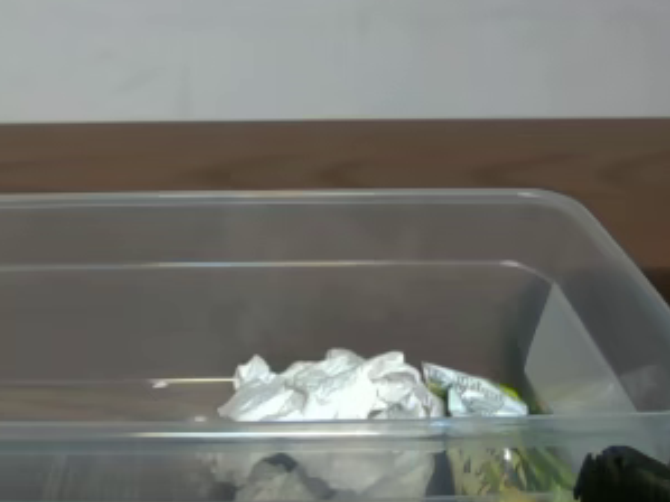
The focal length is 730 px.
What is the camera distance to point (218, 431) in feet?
0.628

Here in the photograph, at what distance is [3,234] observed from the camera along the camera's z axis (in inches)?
11.30

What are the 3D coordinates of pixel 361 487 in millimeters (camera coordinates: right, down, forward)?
(7, 66, 208)

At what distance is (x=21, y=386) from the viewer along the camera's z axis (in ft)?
1.078

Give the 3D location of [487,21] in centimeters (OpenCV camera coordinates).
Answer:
(11.8, -18.1, 59.0)

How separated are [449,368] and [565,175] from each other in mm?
255

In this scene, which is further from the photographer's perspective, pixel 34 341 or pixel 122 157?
pixel 122 157

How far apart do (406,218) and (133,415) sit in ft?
0.488

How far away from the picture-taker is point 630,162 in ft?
1.901

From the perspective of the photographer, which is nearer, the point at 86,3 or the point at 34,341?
the point at 34,341

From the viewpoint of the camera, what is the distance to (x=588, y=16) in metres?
0.597

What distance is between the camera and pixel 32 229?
0.945 feet

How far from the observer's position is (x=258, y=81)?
0.596m

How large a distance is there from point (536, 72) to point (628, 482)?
56.8 centimetres

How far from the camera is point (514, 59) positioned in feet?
2.000

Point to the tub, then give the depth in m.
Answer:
[164, 276], 0.309 m

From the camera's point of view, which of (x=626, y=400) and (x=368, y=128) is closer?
(x=626, y=400)

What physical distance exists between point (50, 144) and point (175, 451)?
0.435 metres
